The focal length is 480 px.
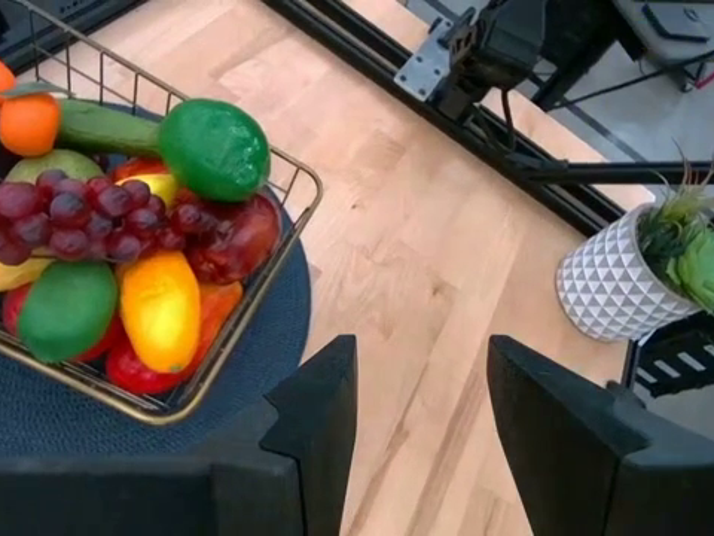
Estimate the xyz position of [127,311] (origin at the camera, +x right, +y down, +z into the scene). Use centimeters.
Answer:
(-14.4, 2.8, 30.8)

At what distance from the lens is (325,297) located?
0.484 m

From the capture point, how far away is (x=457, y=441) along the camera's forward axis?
0.466m

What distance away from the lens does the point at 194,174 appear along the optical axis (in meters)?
0.334

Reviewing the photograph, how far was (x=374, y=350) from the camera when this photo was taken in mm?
477

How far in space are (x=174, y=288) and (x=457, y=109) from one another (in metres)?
0.453

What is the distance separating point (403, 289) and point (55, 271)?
325 mm

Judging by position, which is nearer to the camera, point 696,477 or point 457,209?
point 696,477

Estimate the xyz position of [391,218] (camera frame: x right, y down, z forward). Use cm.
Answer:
(4.1, -5.7, 55.6)

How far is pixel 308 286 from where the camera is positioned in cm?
47.9

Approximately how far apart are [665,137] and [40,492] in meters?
3.035

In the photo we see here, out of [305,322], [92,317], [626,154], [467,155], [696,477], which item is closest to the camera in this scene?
[696,477]

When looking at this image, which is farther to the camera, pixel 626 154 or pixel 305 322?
pixel 626 154

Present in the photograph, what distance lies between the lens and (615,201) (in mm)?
699

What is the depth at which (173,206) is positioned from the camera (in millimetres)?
345

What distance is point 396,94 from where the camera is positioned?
25.09 inches

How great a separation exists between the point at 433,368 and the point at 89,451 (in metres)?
0.307

